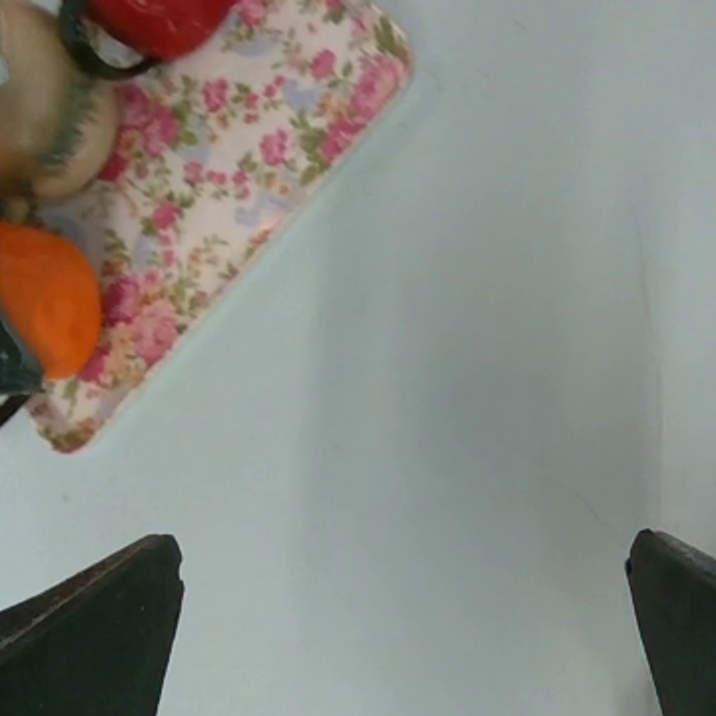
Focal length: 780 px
(1) Would the black handle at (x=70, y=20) remain out of reach after the fingertips travel 60 centimeters straight toward it? Return a boolean.
Solution: False
(2) Along the camera's axes, how far is it from the black handle at (x=70, y=20) to the mug at (x=164, y=18) in each of left/right, up/down and forward/back? I need it in centimetres. No need to be exact. Use signs: + is right and down and forward.
Solution: (+4, -2, +3)
